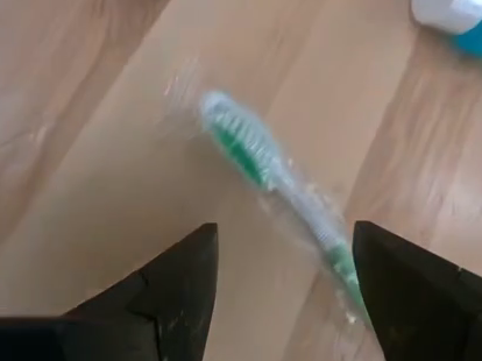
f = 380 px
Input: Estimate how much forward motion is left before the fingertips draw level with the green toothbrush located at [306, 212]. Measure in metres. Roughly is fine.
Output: Around 0.02 metres to go.
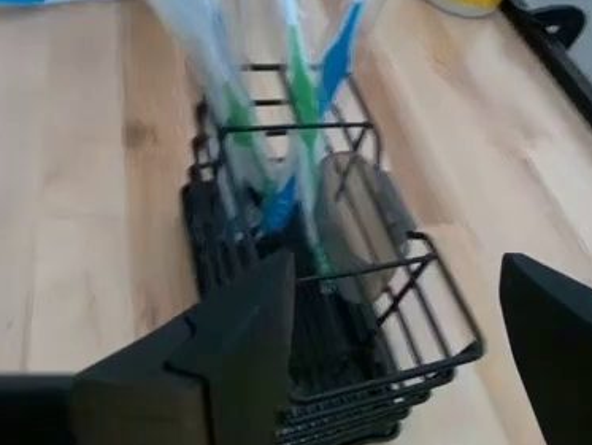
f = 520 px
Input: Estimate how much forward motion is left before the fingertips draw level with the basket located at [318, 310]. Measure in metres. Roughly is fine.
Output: Around 0.14 metres to go.
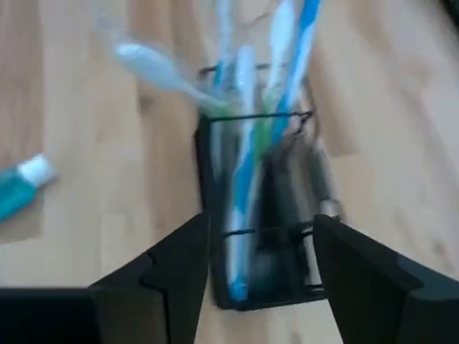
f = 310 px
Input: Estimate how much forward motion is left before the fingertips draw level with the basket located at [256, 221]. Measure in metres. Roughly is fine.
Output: Around 0.10 metres to go.
